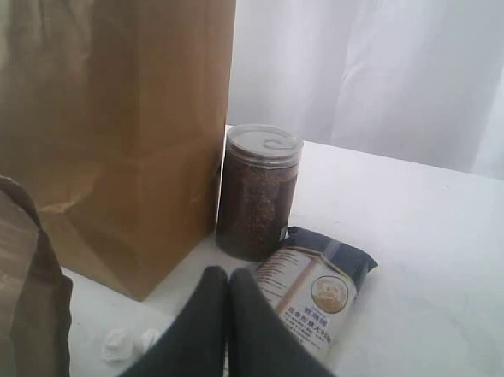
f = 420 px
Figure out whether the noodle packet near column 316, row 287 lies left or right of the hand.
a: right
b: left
a
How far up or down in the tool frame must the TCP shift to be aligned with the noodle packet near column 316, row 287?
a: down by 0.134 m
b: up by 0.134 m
a
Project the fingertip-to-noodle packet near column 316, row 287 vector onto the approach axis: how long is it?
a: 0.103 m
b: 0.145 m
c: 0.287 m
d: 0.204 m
d
